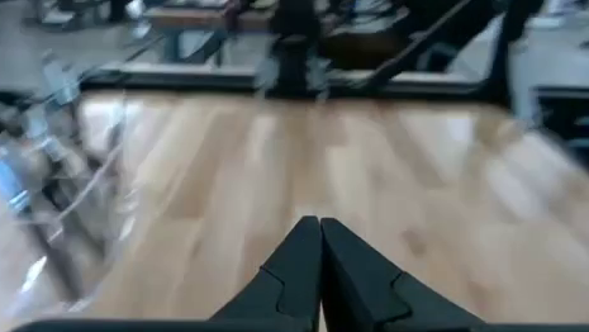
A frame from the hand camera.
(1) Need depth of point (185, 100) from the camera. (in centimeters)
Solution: approx. 69.2 centimeters
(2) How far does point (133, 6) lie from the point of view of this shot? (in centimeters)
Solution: approx. 463.3 centimeters
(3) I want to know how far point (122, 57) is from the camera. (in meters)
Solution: approx. 3.612 meters
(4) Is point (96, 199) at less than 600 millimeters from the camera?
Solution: yes
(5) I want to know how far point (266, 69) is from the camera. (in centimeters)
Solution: approx. 75.9 centimeters
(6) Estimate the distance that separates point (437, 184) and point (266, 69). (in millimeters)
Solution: approx. 413 millimeters
